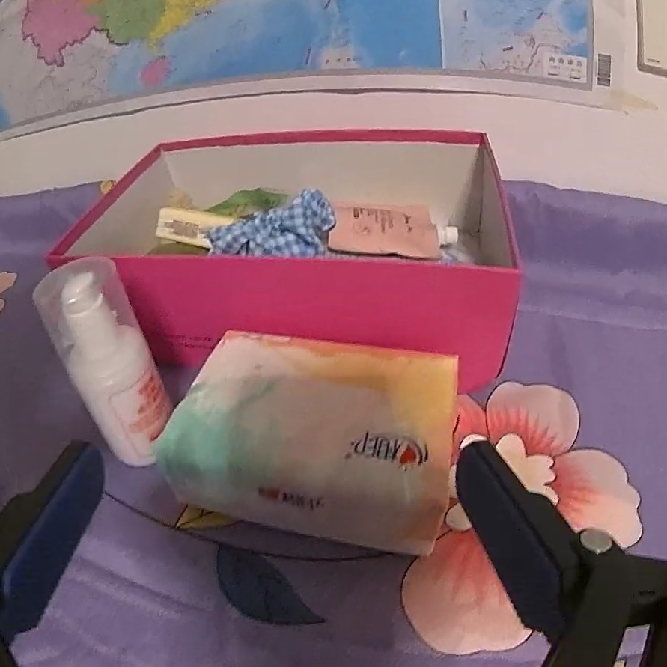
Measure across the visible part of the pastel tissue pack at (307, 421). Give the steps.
True size: about 9.3 cm
Endpoints: (295, 532), (316, 340)
Apparent size = sqrt((316 - 295)^2 + (532 - 340)^2) = 193 px
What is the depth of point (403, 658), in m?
0.145
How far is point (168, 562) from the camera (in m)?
0.197
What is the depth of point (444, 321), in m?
0.216
